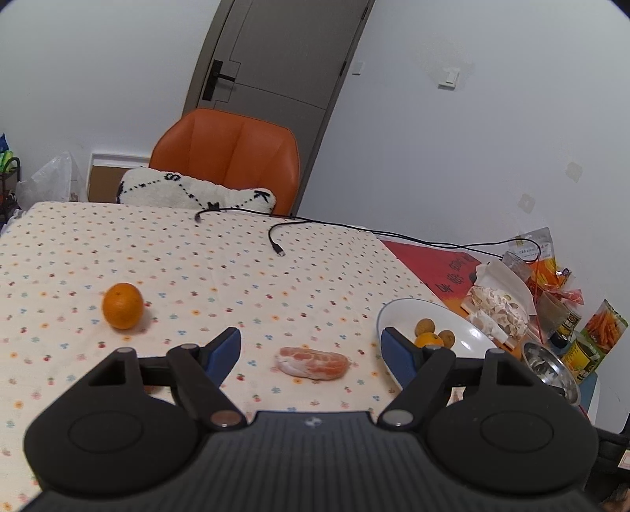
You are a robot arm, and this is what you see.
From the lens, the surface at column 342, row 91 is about 1622mm away.
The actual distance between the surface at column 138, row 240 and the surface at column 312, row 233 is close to 328mm.
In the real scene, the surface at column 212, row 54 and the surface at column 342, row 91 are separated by 833mm, point to point.
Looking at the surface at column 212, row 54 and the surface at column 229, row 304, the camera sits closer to the surface at column 229, row 304.
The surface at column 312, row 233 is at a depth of 577mm.
